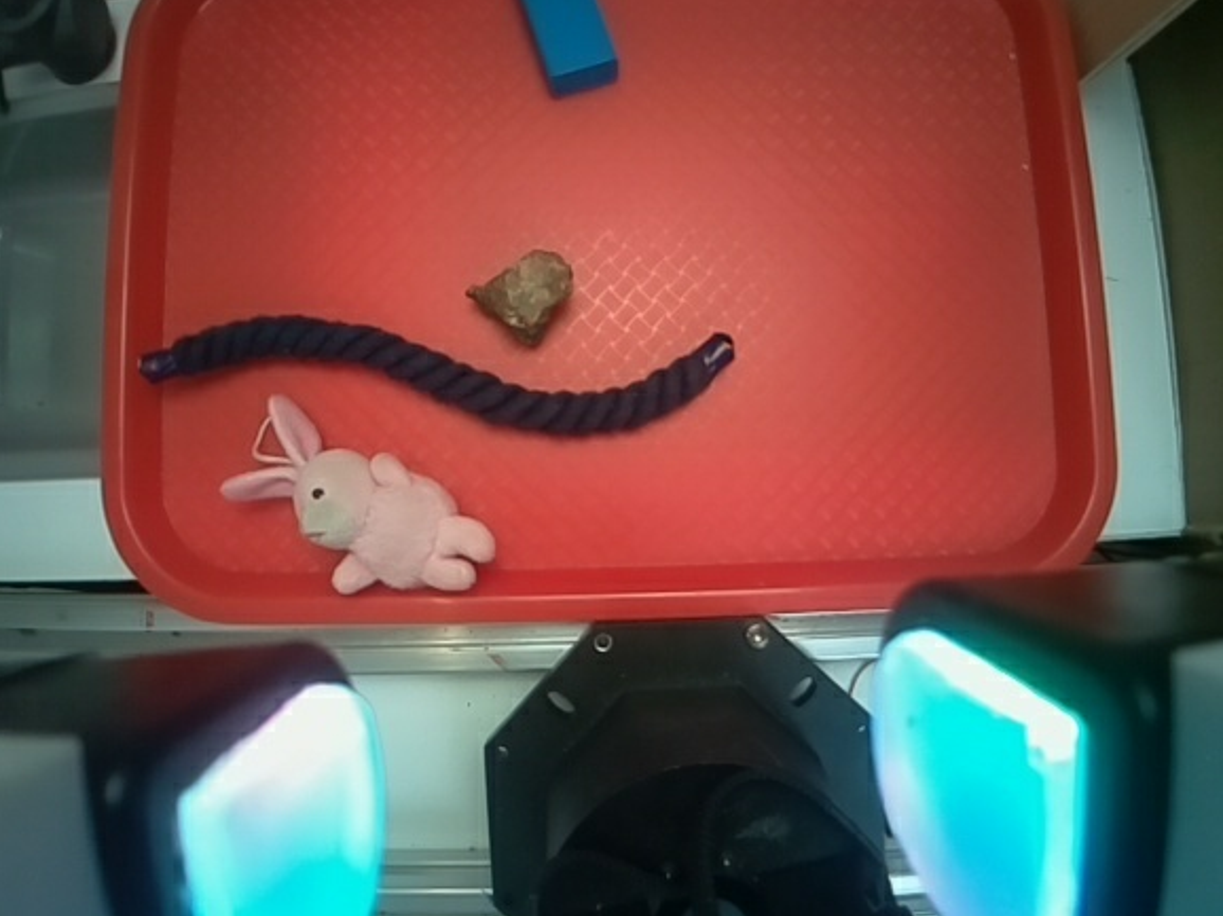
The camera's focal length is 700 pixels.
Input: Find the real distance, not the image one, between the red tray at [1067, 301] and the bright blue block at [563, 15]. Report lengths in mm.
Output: 249
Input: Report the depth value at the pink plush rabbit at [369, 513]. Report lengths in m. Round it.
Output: 0.26
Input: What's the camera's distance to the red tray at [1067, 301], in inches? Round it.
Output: 11
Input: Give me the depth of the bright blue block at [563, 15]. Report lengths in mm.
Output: 294
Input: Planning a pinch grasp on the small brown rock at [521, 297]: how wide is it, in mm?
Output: 36
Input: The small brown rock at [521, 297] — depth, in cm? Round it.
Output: 27
